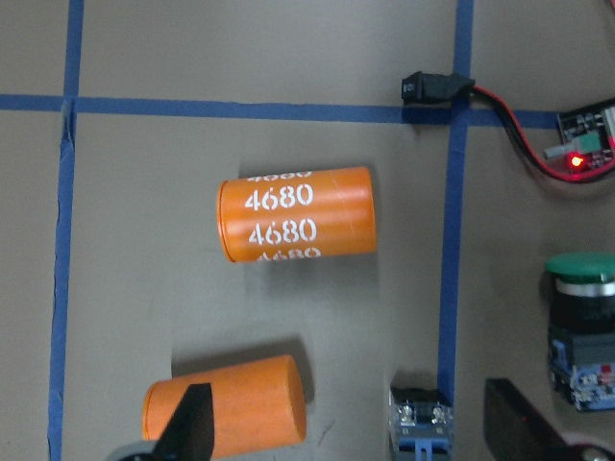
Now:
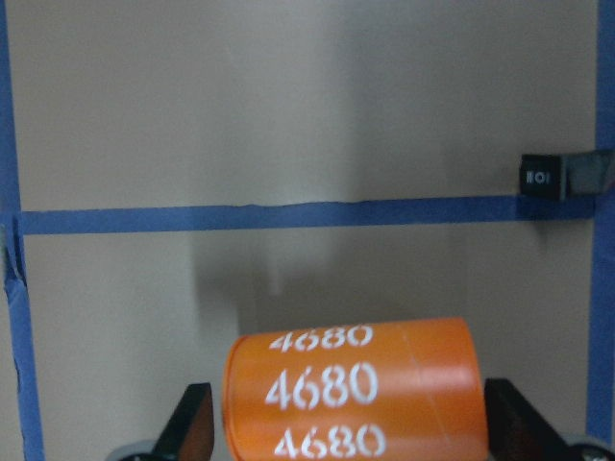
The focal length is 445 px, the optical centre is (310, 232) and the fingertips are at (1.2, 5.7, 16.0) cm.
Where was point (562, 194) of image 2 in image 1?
[419, 95]
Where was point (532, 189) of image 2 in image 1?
[406, 96]
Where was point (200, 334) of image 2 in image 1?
[197, 185]
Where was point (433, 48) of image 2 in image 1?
[351, 8]
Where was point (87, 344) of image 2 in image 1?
[113, 189]
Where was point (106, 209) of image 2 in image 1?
[135, 99]
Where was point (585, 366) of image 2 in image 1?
[442, 222]
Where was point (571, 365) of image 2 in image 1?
[433, 220]
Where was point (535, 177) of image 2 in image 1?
[407, 87]
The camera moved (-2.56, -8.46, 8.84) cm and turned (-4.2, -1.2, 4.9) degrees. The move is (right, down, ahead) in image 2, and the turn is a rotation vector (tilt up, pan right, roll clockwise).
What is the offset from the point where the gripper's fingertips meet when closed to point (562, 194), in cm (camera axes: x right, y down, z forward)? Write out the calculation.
In image 1: (419, 95)
Lens distortion: small
Corrected for the turn = (419, 95) rotated by (4.2, 1.2, -4.9) degrees = (418, 48)
Shift in y = 48 - 194 = -146 px
Pixels from centre = 48 - 232 = -184 px
Depth = (focal length * move down - pixels from centre * move ahead) / shift = (445 * (-8.46) - (-184) * 8.84) / (-146) = (-3764.7 - (-1626.56)) / (-146) = -2138.14 / (-146) = 14.6 cm
Right of the camera = (x - centre x) * depth / focal length = (562 - 310) * 14.6 / 445 = 8.3 cm
Down from the camera = (y - centre y) * depth / focal length = (194 - 232) * 14.6 / 445 = -1.2 cm
Offset = (right, down, depth) - fingertips = (8.3, -1.2, 14.6) - (1.2, 5.7, 16.0) = (7.1, -6.9, -1.4) cm
Between the fingers? no
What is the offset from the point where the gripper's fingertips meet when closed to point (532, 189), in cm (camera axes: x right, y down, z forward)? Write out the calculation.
In image 1: (406, 96)
Lens distortion: small
Corrected for the turn = (406, 96) rotated by (4.2, 1.2, -4.9) degrees = (405, 50)
Shift in y = 50 - 189 = -139 px
Pixels from centre = 50 - 232 = -182 px
Depth = (focal length * move down - pixels from centre * move ahead) / shift = (445 * (-8.46) - (-182) * 8.84) / (-139) = (-3764.7 - (-1608.88)) / (-139) = -2155.82 / (-139) = 15.5 cm
Right of the camera = (x - centre x) * depth / focal length = (532 - 310) * 15.5 / 445 = 7.7 cm
Down from the camera = (y - centre y) * depth / focal length = (189 - 232) * 15.5 / 445 = -1.5 cm
Offset = (right, down, depth) - fingertips = (7.7, -1.5, 15.5) - (1.2, 5.7, 16.0) = (6.5, -7.2, -0.5) cm
Between the fingers? no
